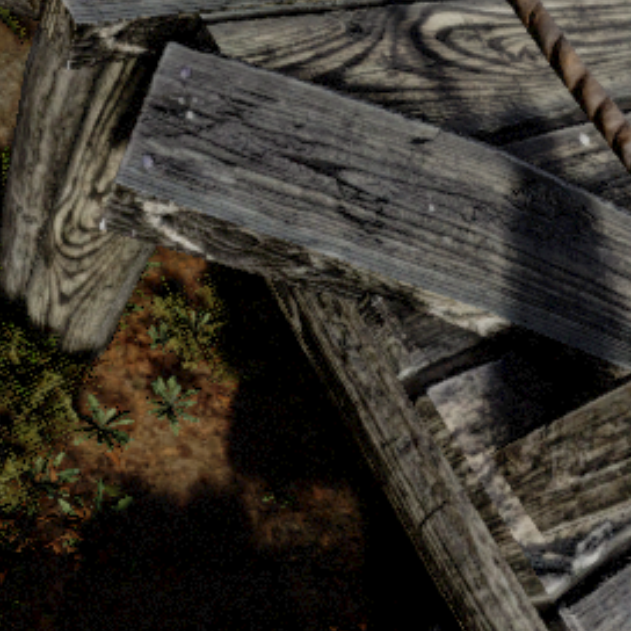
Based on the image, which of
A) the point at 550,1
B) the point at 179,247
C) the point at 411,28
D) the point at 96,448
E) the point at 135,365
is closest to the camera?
the point at 179,247

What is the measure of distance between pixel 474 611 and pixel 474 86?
140 centimetres

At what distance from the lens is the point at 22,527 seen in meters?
3.20

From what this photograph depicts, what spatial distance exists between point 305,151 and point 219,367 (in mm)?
2438

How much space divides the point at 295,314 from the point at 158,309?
2.34 m

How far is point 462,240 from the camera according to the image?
1.75 metres

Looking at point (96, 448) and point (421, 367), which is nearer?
point (421, 367)

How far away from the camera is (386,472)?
1747 mm

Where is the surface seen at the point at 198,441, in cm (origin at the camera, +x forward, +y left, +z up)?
(383, 63, -66)

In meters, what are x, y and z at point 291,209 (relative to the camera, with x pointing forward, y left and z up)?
(1.60, 0.06, 0.23)

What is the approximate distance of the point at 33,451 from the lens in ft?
11.3

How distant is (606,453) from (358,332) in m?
0.58

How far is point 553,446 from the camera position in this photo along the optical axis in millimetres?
1511

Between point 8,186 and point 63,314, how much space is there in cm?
62

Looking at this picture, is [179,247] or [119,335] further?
[119,335]

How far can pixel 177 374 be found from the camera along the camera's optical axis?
3.98 meters

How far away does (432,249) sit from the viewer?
1707mm

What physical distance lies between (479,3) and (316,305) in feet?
4.07

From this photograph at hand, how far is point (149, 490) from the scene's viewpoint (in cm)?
358

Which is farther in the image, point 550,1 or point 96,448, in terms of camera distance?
point 96,448

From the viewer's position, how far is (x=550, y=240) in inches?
73.6

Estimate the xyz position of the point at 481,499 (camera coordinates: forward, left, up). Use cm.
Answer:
(159, -34, -39)

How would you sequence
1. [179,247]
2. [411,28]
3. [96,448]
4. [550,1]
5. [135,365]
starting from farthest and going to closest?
[135,365]
[96,448]
[550,1]
[411,28]
[179,247]
